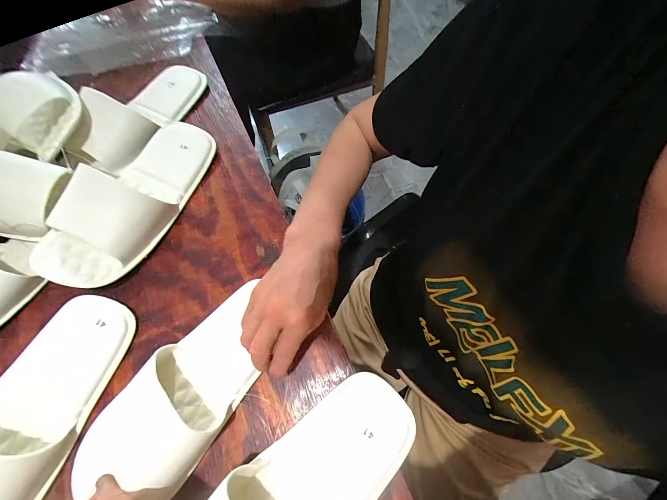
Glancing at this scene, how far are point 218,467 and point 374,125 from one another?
38.8 centimetres

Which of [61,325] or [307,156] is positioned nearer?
[61,325]

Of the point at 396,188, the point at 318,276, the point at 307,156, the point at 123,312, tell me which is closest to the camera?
the point at 318,276

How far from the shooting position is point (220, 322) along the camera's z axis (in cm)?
31.4

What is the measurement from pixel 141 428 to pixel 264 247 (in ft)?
0.69

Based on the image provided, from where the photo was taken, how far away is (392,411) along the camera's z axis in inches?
10.72

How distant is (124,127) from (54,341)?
0.915ft

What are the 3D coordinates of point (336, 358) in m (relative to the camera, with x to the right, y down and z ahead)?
(0.004, 0.117, 0.309)

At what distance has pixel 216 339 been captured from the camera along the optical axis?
1.010 feet

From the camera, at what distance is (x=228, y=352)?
304 millimetres

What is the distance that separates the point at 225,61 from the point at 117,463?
0.80m

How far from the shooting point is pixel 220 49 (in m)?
0.66

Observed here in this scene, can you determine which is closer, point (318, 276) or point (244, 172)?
point (318, 276)

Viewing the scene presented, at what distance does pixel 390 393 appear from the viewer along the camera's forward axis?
0.915 ft

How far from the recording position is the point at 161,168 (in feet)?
1.28

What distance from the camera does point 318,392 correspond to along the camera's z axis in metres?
0.30

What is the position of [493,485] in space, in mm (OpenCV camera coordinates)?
(221, 327, 397)

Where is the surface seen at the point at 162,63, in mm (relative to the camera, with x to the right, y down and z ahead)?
(-308, -336, 515)

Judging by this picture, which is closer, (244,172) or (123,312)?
(123,312)

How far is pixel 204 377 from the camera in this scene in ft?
0.96

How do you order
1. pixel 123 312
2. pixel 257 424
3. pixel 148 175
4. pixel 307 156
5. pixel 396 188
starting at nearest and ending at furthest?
pixel 257 424
pixel 123 312
pixel 148 175
pixel 307 156
pixel 396 188

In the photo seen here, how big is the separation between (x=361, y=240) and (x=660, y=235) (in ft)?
1.62

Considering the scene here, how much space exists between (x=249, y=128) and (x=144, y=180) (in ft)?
2.40
